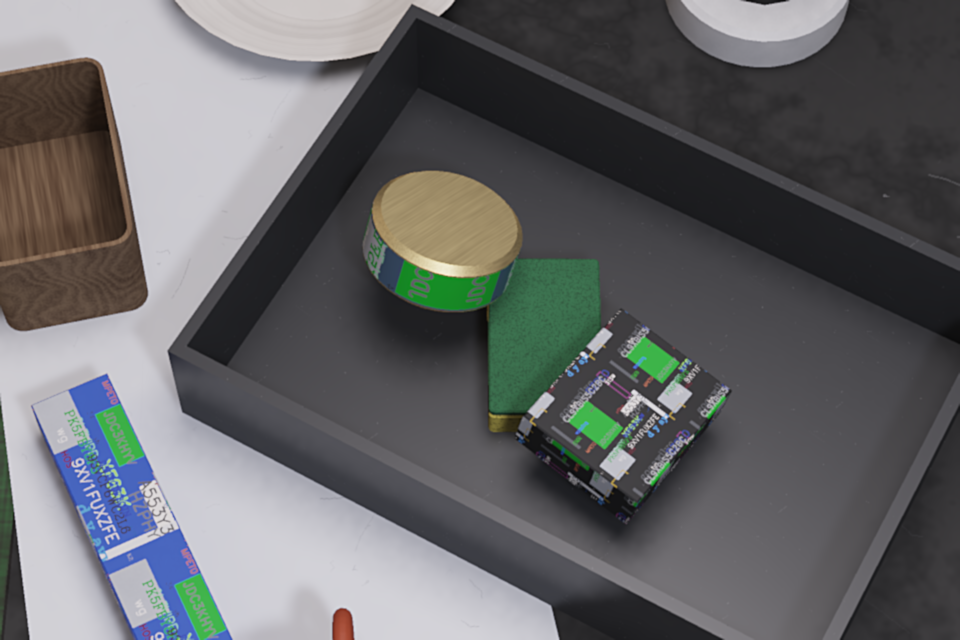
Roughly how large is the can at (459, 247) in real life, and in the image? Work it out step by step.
Real size: about 8.3 cm
Opposite edges: (369, 216), (514, 266)
Size in pixels = sqrt((514 - 369)^2 + (266 - 216)^2) = 153 px
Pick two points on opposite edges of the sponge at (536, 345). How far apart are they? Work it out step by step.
Real size: about 5.4 cm
Opposite edges: (488, 345), (586, 345)
Size in pixels = 586 - 488 = 98 px
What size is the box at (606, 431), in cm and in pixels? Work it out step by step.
Real size: about 9.5 cm
Opposite edges: (568, 478), (676, 349)
Size in pixels = sqrt((676 - 568)^2 + (478 - 349)^2) = 168 px
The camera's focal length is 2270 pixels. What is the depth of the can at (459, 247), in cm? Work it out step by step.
Depth = focal length * real size / size in pixels = 2270 * 8.3 / 153 = 123.1 cm
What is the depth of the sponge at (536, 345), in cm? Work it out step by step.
Depth = focal length * real size / size in pixels = 2270 * 5.4 / 98 = 125.1 cm
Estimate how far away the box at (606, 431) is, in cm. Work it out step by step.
Depth = focal length * real size / size in pixels = 2270 * 9.5 / 168 = 128.4 cm
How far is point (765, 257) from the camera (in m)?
1.320
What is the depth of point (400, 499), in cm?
120.7
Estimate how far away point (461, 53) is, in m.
1.316
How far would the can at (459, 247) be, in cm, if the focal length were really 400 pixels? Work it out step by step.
Depth = focal length * real size / size in pixels = 400 * 8.3 / 153 = 21.7 cm
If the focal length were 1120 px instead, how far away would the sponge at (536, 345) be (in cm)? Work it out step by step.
Depth = focal length * real size / size in pixels = 1120 * 5.4 / 98 = 61.7 cm
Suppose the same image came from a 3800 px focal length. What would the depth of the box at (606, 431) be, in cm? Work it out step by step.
Depth = focal length * real size / size in pixels = 3800 * 9.5 / 168 = 214.9 cm
